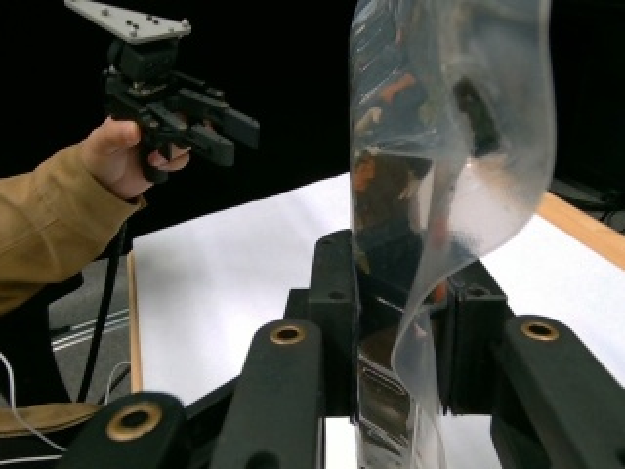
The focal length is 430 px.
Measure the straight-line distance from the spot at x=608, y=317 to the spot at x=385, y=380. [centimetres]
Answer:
About 41 centimetres
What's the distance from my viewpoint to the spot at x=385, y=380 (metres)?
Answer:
About 0.09 metres
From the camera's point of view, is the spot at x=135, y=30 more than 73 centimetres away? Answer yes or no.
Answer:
No
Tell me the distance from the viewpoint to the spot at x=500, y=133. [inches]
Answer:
About 3 inches
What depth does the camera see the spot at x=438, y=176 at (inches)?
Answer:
About 3 inches
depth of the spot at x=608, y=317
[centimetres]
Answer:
About 39 centimetres
